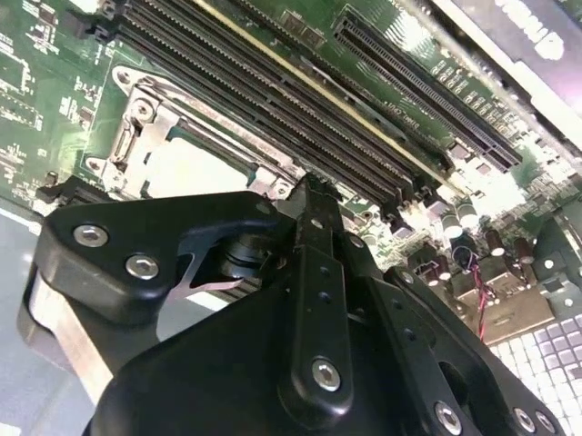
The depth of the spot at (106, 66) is 0.145 m.
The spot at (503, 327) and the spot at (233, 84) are 0.173 m apart.
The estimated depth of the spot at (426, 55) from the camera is 0.127 m.
